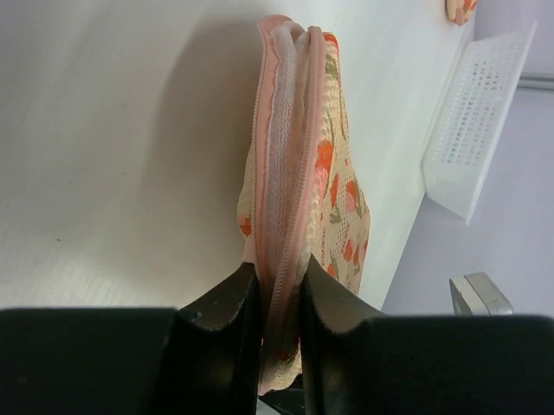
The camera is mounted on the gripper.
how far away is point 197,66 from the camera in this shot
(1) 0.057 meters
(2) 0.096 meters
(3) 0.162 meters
(3) 0.162 meters
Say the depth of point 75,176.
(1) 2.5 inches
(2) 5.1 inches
(2) 5.1 inches
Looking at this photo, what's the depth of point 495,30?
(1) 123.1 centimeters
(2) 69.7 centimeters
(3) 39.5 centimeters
(2) 69.7 centimeters
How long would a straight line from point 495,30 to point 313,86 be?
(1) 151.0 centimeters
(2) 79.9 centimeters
(2) 79.9 centimeters
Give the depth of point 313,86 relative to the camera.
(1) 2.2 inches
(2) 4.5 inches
(2) 4.5 inches
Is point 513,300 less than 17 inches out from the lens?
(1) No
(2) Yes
(1) No
